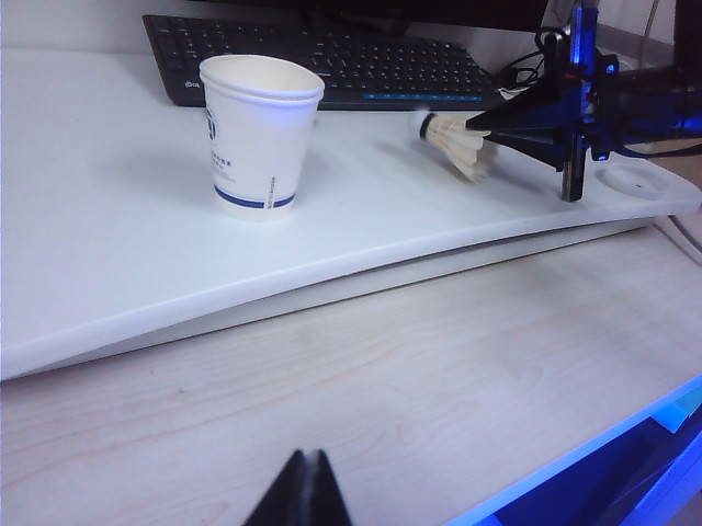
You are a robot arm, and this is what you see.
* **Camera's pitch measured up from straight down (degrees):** 56
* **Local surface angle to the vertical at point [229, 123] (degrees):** 12
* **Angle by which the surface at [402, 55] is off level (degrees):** 17
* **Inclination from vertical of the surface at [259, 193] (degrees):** 5
